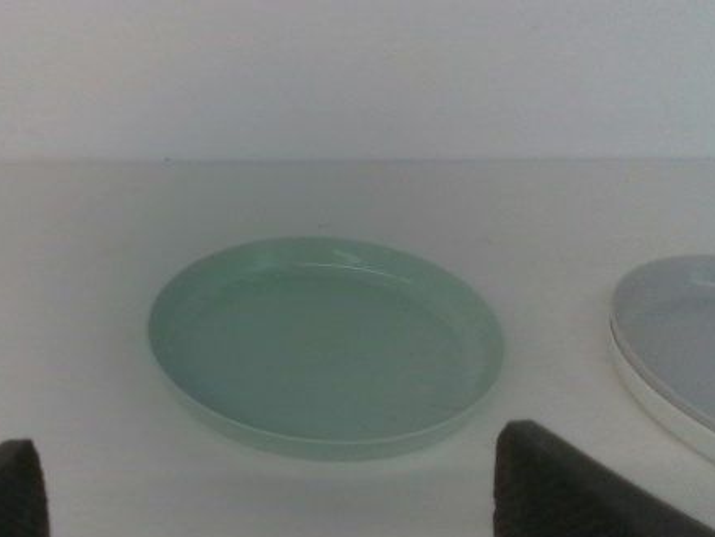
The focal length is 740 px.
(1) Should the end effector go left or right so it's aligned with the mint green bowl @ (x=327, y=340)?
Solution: right
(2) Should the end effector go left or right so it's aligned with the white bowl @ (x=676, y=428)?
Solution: right
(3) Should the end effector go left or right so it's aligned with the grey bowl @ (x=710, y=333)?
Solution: right
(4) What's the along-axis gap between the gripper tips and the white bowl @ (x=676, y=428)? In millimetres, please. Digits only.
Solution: 201
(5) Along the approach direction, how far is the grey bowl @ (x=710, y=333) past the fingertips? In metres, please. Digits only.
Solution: 0.28
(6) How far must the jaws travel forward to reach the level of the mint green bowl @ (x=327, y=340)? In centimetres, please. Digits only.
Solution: 27
